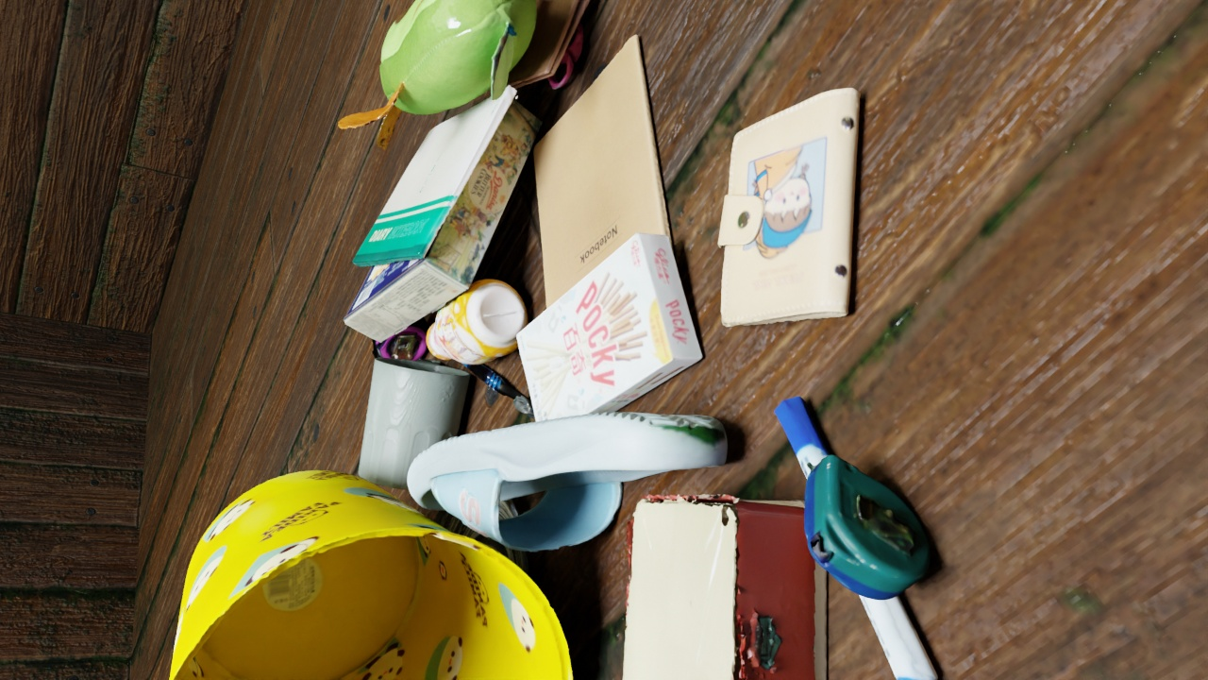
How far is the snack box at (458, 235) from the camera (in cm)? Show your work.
Edge pixels: (510, 95), (371, 338)
Real size ≈ 24.4 cm
Size in pixels = √((510 − 371)² + (338 − 95)²) = 280 px
Focal length ≈ 870 px
Distance from the camera = focal length × real size ÷ size in pixels = 870 × 24.4 ÷ 280 = 75.8 cm
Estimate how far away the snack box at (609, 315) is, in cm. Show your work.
Edge pixels: (519, 354), (689, 305)
Real size ≈ 11.6 cm
Size in pixels = √((689 − 519)² + (354 − 305)²) = 177 px
Distance from the camera = focal length × real size ÷ size in pixels = 870 × 11.6 ÷ 177 = 57.0 cm
